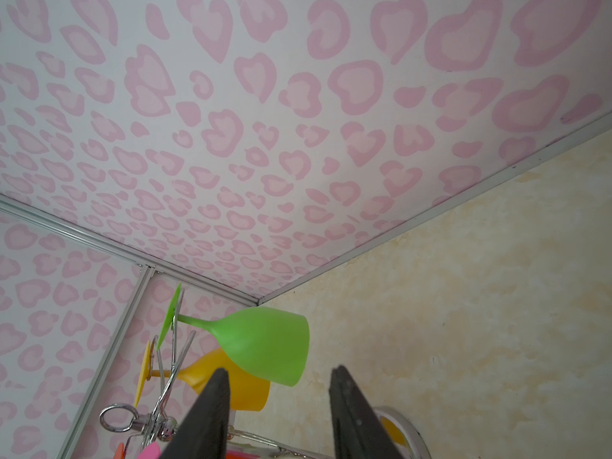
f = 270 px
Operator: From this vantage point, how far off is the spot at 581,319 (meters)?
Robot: About 0.302 m from the camera.
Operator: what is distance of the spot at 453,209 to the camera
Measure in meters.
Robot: Approximately 0.470 m.
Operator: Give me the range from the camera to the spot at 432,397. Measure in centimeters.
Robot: It's about 38.1 cm away.
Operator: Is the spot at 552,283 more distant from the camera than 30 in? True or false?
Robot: false
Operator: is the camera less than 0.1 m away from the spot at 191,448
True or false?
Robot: true
